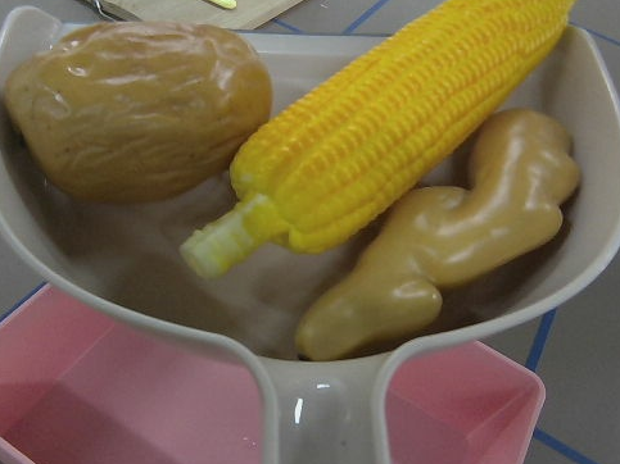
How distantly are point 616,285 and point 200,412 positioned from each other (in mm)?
462

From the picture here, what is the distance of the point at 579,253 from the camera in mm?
181

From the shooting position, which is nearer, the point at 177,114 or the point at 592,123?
the point at 177,114

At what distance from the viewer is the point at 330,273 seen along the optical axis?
207 millimetres

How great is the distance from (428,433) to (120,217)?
0.356m

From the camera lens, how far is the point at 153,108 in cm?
18.5

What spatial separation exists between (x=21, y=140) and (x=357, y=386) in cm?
14.0

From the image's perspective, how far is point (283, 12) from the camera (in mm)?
889

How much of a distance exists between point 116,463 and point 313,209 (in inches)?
12.68

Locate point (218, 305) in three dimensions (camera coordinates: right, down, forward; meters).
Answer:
(-0.032, 0.026, 0.208)

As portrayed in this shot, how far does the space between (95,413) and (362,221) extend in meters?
0.332

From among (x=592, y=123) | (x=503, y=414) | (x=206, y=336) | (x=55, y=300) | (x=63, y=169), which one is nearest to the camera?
(x=206, y=336)

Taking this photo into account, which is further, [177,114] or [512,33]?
[512,33]

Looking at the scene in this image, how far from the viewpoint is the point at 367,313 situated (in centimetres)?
17.9

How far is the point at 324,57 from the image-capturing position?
0.753 ft

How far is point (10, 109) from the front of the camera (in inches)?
7.41

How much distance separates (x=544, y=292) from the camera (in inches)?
6.72

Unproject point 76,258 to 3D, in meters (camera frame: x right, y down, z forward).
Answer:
(-0.078, 0.009, 0.195)

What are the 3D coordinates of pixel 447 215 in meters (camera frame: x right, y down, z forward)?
(0.043, -0.005, 0.190)

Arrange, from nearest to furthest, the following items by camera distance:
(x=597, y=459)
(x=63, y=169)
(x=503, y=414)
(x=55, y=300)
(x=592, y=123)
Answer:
(x=63, y=169)
(x=592, y=123)
(x=55, y=300)
(x=503, y=414)
(x=597, y=459)

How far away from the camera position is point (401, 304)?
177 mm

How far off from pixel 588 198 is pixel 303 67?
111mm

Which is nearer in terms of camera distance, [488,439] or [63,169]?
[63,169]
